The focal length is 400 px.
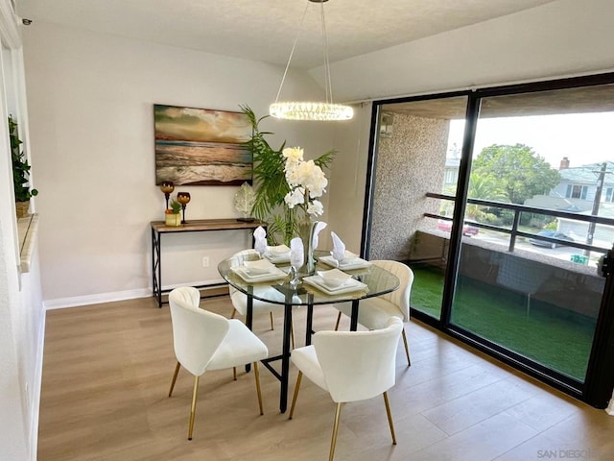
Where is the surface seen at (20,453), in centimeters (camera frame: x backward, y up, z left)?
(-165, -93, 119)

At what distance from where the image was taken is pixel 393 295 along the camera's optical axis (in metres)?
2.99

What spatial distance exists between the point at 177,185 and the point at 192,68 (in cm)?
117

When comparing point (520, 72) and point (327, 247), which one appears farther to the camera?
point (327, 247)

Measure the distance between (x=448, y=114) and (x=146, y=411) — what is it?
11.3 feet

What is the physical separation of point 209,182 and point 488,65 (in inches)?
110

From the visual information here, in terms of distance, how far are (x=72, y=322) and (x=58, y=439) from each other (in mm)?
1593

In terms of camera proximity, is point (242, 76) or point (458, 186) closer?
point (458, 186)

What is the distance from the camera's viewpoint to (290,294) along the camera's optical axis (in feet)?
7.38

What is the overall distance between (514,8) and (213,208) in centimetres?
316

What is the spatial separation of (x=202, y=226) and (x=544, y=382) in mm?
3188

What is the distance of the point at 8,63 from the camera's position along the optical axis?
9.36 feet

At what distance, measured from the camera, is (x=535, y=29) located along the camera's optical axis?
8.00ft

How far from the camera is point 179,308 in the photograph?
2047 mm

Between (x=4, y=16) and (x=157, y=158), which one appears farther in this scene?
(x=157, y=158)

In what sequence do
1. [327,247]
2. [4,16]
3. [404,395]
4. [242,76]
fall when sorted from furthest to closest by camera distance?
[327,247]
[242,76]
[404,395]
[4,16]

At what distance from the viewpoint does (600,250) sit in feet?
8.71

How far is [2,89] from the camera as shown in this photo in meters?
1.78

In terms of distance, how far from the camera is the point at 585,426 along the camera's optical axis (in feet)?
7.87

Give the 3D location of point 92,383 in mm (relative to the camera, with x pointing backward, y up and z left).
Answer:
(-2592, -1002, 1404)

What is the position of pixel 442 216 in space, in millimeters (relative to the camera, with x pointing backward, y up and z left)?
(-3908, 137, -1340)

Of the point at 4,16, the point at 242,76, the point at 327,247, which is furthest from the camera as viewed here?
the point at 327,247

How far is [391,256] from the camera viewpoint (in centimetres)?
478
